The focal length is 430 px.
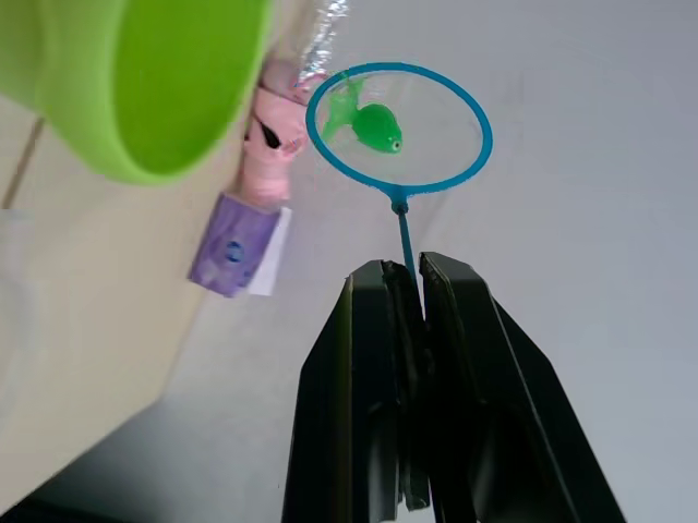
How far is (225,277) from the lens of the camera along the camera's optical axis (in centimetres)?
57.5

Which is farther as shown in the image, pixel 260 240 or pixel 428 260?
pixel 260 240

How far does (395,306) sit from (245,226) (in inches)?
19.44

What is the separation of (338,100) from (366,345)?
134 millimetres

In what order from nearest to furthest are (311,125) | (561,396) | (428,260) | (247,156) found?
(561,396) → (428,260) → (311,125) → (247,156)

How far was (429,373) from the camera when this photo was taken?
0.068 m

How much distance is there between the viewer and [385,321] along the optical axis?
69 mm

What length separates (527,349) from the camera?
65mm

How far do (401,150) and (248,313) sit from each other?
0.488 meters

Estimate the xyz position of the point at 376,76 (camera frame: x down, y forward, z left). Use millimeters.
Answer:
(-80, 186, -12)

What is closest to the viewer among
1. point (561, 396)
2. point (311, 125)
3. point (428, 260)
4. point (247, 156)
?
point (561, 396)

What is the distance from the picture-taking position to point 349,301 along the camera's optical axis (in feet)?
0.240

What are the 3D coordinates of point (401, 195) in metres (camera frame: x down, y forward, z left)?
(-0.023, 0.153, -0.019)

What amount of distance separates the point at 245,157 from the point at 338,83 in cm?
36.0

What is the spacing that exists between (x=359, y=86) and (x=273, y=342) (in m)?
0.497

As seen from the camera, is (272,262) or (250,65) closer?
(250,65)

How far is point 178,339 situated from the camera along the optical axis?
62.8 centimetres

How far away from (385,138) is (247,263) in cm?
42.7

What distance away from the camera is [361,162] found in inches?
6.48

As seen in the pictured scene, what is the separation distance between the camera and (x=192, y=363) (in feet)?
2.105

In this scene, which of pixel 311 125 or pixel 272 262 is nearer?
pixel 311 125

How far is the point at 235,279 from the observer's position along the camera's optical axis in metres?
0.575

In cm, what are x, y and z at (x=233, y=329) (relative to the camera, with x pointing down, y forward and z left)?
(10.3, 62.3, 16.7)
